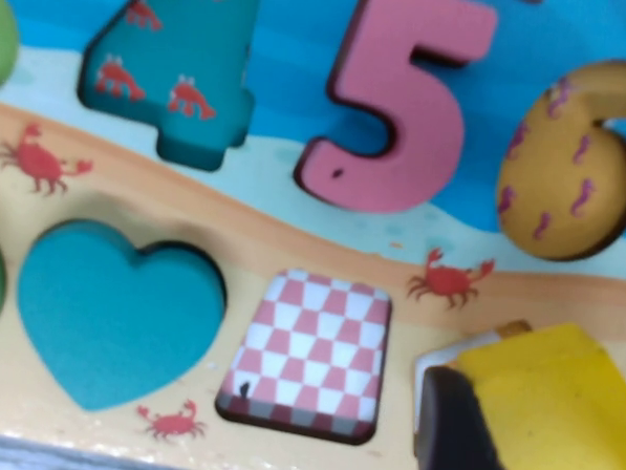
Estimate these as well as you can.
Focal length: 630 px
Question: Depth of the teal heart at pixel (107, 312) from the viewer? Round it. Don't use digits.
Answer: Four inches.

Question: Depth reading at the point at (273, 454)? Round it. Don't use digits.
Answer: Four inches.

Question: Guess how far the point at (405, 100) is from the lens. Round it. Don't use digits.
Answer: Four inches.

